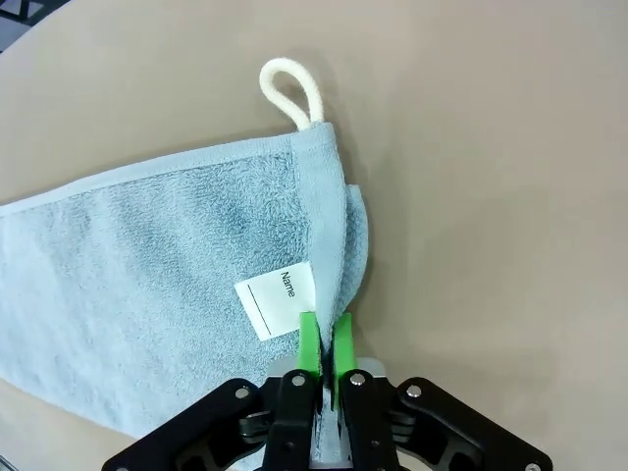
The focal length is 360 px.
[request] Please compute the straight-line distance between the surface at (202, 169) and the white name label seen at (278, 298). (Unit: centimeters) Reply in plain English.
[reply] Roughly 7 centimeters.
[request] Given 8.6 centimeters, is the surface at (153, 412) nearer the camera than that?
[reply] no
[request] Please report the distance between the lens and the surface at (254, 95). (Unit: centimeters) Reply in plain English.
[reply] Somewhere near 14 centimeters.
